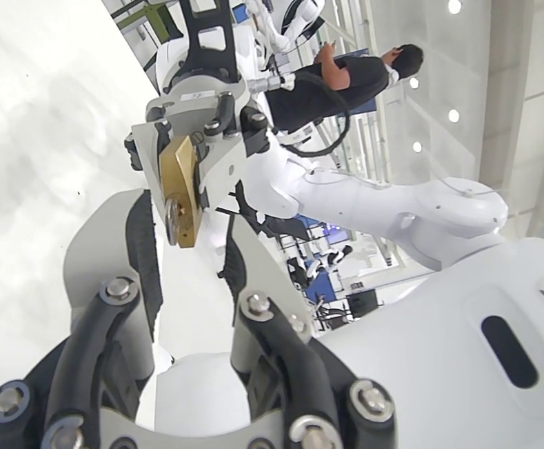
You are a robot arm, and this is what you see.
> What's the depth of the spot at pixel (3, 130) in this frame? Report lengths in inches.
~9.2 in
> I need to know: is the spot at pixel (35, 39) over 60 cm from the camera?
Nope
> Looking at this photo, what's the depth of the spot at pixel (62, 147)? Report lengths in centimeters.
~30.4 cm
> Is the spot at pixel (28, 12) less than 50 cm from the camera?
Yep
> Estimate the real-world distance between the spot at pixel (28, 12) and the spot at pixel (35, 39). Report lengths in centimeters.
~3.5 cm
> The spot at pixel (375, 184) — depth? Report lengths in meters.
~0.587 m
